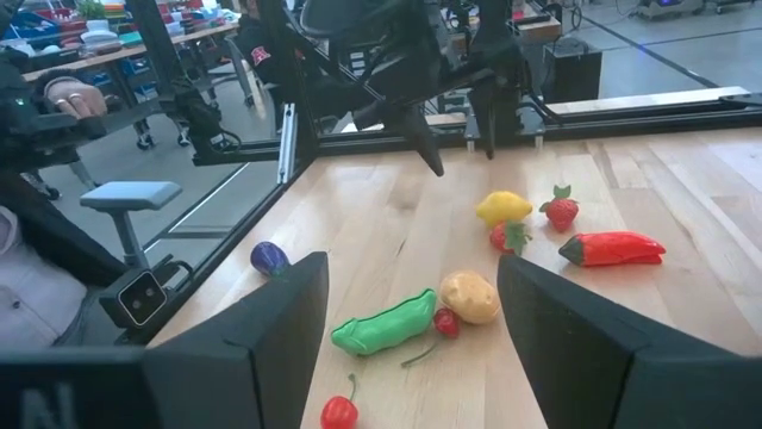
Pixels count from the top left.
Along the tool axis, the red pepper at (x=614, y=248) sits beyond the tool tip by 22.2 centimetres.
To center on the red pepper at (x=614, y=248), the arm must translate right.
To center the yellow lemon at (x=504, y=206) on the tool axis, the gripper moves 12.4 centimetres to the right and 8.6 centimetres down.
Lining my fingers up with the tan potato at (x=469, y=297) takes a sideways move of 6.3 centimetres to the right.
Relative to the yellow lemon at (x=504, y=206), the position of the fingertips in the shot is lower.
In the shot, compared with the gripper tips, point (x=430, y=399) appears lower.
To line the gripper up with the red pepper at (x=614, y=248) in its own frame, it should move 20.6 centimetres to the right and 10.0 centimetres down.
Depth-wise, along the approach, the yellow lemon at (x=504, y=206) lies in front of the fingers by 29.9 centimetres.
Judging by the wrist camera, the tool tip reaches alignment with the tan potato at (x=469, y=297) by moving down.
